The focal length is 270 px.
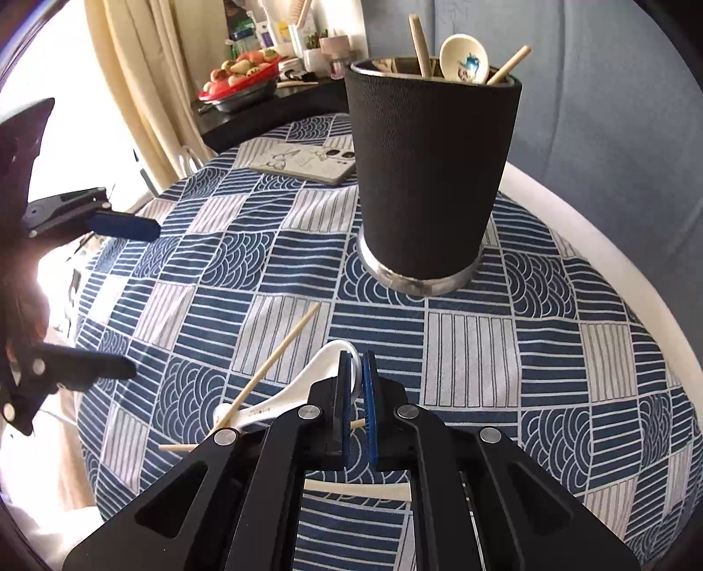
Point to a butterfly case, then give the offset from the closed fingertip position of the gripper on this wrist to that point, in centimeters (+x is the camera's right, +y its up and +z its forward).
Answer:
(302, 164), offset (-6.5, 20.4, 19.6)

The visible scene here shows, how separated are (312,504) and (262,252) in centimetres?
22.3

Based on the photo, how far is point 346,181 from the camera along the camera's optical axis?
1.012 ft

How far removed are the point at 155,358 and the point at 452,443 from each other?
0.851 feet

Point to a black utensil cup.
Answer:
(433, 171)

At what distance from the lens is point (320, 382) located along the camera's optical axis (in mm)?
99

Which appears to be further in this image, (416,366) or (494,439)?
(416,366)

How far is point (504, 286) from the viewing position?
20.5cm

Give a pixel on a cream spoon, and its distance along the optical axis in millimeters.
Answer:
(356, 489), 136 millimeters

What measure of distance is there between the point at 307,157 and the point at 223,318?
0.804 feet

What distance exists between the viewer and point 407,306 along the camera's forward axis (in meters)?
0.207

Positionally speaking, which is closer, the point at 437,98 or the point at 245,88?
the point at 437,98

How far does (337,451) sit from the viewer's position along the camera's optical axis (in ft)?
0.219

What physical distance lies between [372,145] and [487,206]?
0.085 m

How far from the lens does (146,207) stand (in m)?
0.339

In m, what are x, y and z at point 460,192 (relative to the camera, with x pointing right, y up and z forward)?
(0.062, 0.056, 0.136)

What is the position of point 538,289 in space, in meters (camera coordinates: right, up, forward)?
(0.166, 0.002, 0.198)

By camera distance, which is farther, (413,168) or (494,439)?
(413,168)

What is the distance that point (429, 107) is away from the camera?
0.320ft

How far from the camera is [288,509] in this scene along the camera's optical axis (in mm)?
45

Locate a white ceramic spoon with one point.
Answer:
(306, 386)
